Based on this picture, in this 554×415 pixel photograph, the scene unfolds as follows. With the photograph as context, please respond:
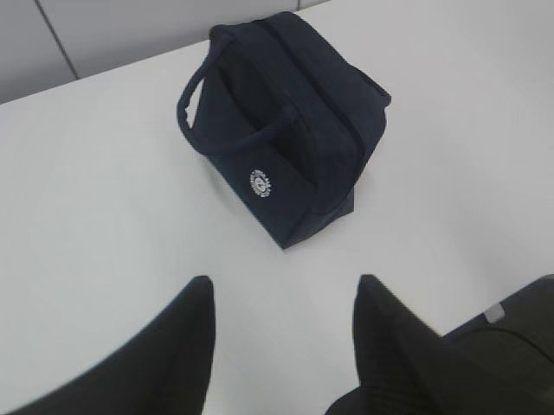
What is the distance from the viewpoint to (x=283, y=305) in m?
0.494

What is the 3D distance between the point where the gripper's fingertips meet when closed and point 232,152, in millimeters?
315

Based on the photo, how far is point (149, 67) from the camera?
2.190 ft

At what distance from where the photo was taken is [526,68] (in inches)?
27.66

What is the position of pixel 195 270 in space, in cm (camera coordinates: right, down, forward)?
(-9.9, 9.2, 51.1)

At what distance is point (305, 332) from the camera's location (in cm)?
48.0

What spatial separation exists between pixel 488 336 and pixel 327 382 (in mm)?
204

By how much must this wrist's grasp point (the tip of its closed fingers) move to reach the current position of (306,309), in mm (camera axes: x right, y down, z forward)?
(31, 99, 373)

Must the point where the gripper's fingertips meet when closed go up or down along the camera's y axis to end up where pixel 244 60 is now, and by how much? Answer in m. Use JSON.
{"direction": "up", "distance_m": 0.170}

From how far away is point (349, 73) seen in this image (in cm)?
44.1

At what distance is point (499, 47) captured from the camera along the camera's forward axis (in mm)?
725

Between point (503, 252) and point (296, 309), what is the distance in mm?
273

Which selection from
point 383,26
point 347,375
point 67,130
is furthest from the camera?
point 383,26

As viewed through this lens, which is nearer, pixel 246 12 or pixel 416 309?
pixel 416 309

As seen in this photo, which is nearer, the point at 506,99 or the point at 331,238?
the point at 331,238

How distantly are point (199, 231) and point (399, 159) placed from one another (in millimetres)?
295

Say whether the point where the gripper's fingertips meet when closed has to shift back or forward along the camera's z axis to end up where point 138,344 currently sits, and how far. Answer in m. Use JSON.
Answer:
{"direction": "back", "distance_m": 0.038}

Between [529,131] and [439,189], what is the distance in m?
0.185

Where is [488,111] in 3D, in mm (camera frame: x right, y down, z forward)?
(321, -125, 653)

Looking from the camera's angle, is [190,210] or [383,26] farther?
[383,26]

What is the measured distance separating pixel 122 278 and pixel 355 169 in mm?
298

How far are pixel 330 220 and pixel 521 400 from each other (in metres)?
0.456

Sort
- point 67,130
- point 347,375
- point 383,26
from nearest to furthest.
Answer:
point 347,375
point 67,130
point 383,26

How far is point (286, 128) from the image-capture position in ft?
1.342

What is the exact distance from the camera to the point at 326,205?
44.5cm

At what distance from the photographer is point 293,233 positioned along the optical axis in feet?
1.613

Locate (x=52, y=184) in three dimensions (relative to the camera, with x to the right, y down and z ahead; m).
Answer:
(-0.294, -0.012, 0.559)
